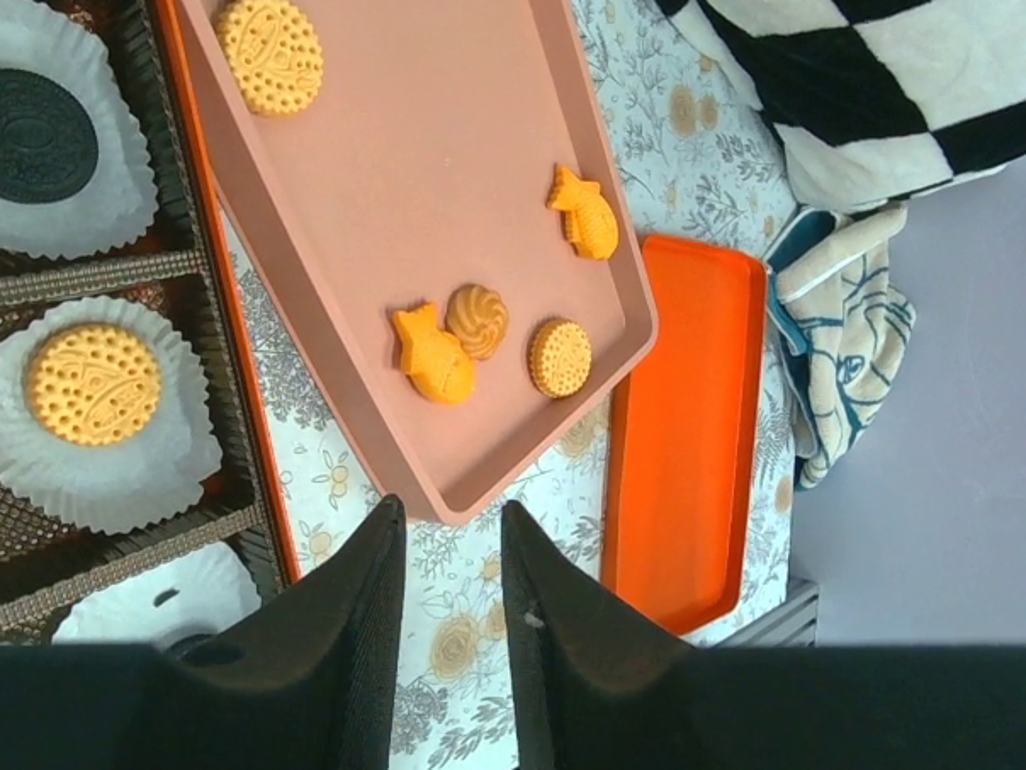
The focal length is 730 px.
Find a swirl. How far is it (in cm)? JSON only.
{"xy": [474, 306], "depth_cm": 39.8}
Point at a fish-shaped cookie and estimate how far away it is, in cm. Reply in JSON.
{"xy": [590, 220], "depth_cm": 44.7}
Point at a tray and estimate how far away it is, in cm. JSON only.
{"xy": [384, 187], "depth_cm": 36.2}
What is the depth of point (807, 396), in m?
0.719
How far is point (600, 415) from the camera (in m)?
0.531
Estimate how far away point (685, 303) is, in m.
0.592
